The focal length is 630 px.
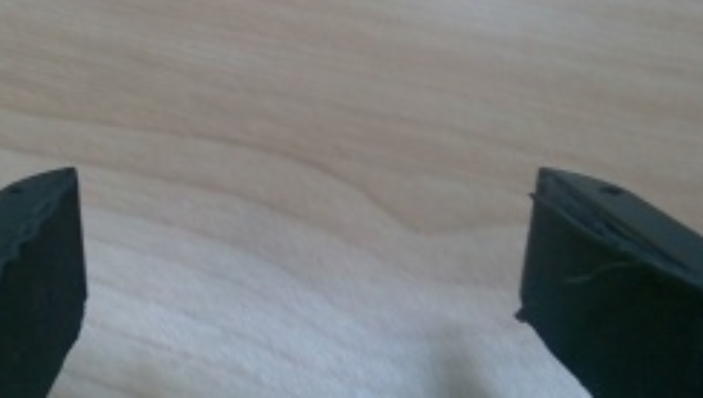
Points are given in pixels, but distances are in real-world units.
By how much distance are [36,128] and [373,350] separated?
96 mm

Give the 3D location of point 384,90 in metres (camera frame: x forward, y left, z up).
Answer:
(0.158, -0.008, 0.027)

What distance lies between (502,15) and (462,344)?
9.3 cm

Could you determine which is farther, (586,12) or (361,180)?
(586,12)

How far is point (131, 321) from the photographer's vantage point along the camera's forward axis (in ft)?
0.402

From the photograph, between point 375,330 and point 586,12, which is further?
point 586,12

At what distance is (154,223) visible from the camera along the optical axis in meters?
0.134

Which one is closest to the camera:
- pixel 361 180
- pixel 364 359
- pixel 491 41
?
pixel 364 359

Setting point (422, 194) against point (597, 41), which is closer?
point (422, 194)

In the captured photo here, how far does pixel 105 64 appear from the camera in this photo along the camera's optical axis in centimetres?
15.6

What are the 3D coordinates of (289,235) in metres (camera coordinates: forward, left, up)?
(0.136, 0.014, -0.008)

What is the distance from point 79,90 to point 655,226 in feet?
0.426

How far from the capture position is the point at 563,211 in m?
0.091

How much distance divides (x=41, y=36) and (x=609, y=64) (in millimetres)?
150

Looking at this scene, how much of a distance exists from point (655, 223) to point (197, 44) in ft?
0.390

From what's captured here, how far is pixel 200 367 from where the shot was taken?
12.0cm

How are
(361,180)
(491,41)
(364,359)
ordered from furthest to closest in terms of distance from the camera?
(491,41) → (361,180) → (364,359)

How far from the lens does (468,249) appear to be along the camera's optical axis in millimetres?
138

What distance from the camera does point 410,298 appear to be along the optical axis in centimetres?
13.1

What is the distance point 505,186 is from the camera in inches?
5.79

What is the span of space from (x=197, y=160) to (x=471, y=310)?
68 millimetres

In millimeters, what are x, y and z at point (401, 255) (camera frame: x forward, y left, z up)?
(136, -10, -12)

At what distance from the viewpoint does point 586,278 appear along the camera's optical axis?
87 mm
